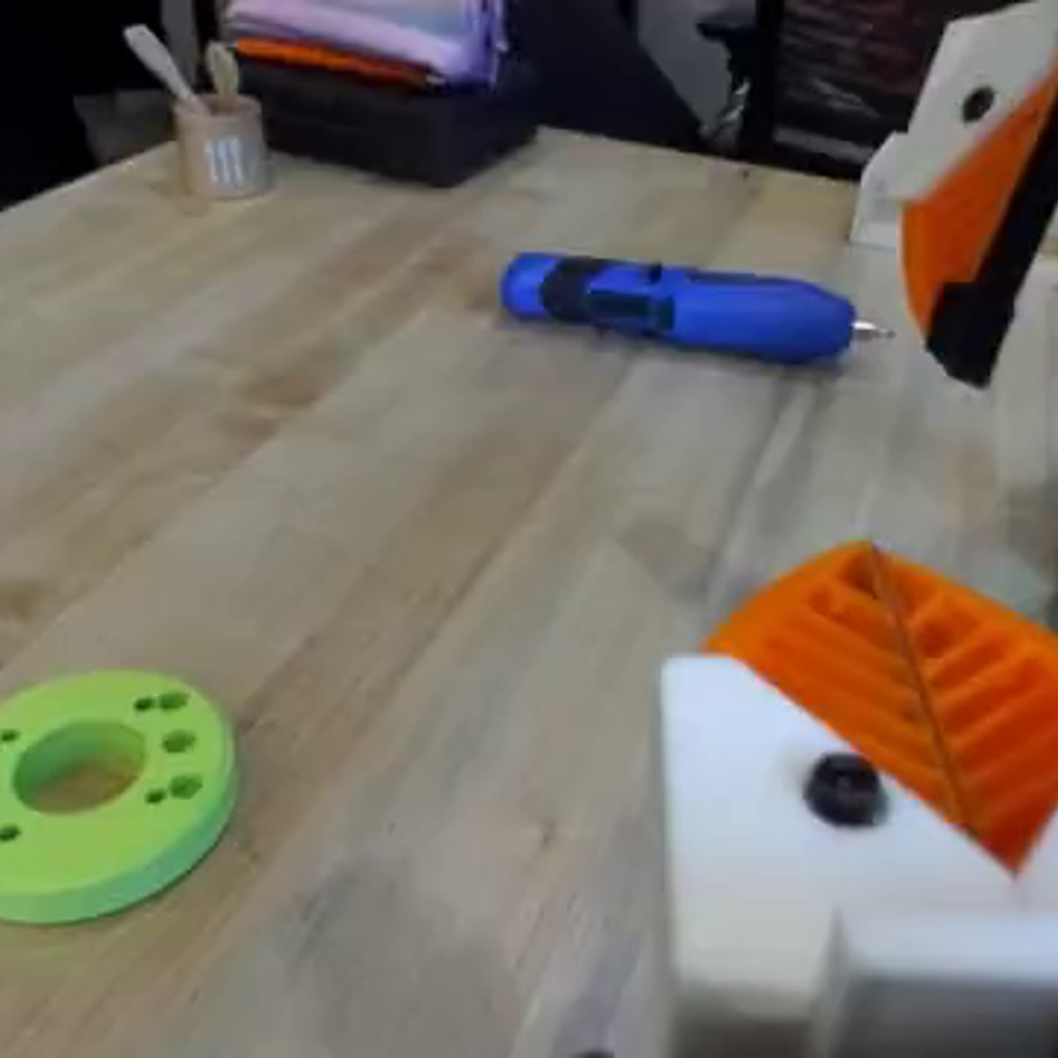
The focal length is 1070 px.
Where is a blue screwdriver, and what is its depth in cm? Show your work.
Position in the image: (768, 318)
Endpoints: (505, 281), (886, 335)
Apparent size = √((886 − 505)² + (335 − 281)²) = 385 px
True size ≈ 23.2 cm
Distance from the camera = focal length × true size / apparent size = 1070 × 23.2 / 385 = 64.5 cm
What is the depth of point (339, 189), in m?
0.792
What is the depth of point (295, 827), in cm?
34.0
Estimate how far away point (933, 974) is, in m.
0.079
